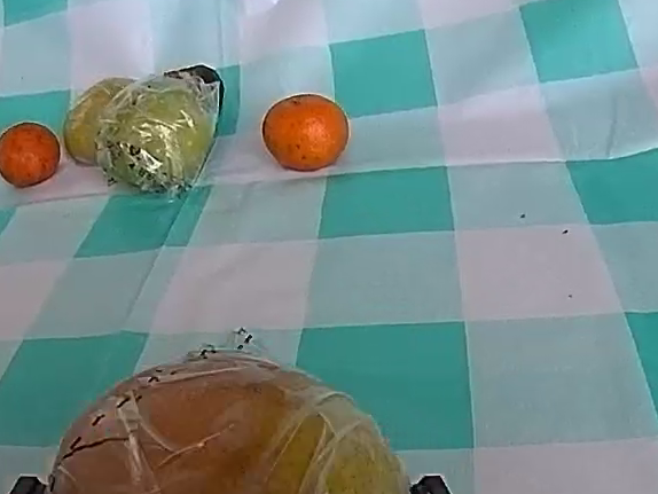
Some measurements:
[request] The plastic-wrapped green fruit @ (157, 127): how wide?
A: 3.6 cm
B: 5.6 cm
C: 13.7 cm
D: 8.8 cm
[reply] B: 5.6 cm
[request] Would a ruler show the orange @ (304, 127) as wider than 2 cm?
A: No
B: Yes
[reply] B: Yes
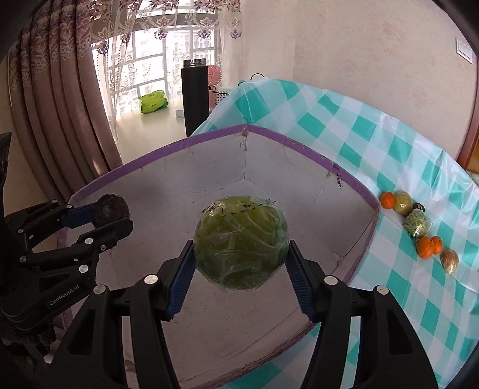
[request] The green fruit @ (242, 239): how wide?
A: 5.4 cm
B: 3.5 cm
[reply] A: 5.4 cm
